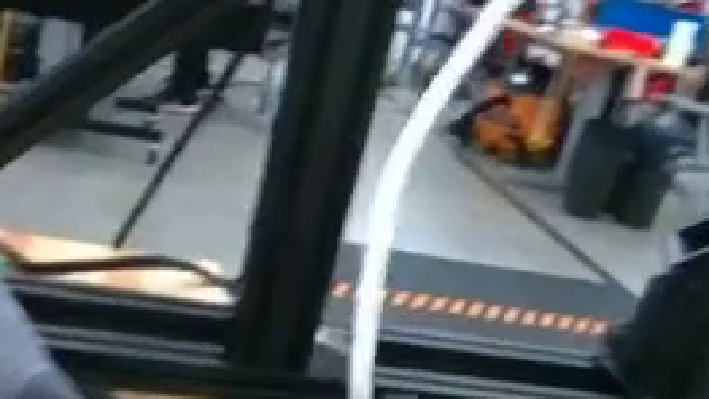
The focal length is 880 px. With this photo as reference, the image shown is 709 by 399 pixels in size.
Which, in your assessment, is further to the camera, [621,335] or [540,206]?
[540,206]

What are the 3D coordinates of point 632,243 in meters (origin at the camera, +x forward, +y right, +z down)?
(3.846, 1.188, 0.201)

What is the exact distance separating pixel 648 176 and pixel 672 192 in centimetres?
24.6

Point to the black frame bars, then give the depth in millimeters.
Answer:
(316, 146), 377 millimeters

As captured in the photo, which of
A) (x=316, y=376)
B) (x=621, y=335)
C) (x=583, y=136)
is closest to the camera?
(x=316, y=376)

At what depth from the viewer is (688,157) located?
4043 mm

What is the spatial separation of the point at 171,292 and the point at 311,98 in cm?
18.0

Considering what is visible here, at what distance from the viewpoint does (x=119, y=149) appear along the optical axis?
3374 millimetres

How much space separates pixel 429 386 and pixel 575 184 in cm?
375.6

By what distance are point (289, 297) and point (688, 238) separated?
239mm

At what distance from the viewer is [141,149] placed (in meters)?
3.439

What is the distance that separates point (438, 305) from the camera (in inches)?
100.43

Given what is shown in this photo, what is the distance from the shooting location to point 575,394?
18.55 inches

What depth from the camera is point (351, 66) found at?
369 mm

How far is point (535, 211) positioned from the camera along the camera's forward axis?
13.201 feet

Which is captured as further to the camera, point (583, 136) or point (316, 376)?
point (583, 136)

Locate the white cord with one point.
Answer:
[365,367]

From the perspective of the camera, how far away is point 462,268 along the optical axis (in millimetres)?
2966

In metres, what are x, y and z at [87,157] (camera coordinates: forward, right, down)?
(3.135, -0.971, -0.149)
